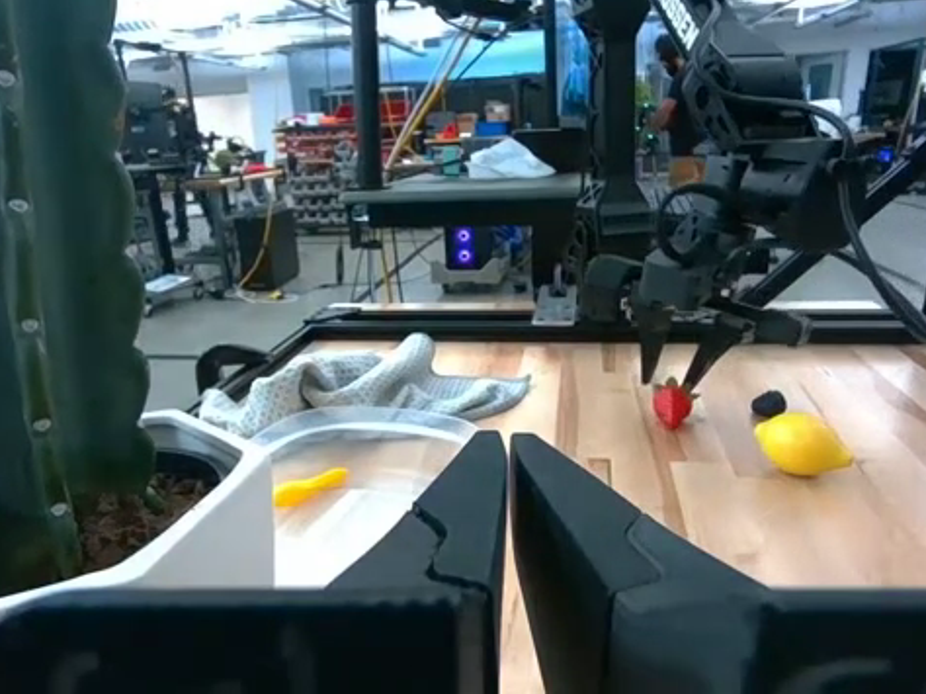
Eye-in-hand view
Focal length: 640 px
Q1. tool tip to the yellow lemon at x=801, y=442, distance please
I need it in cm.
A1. 44 centimeters.

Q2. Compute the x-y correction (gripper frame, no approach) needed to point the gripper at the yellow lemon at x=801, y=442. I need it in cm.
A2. 25 centimeters right / 17 centimeters down.

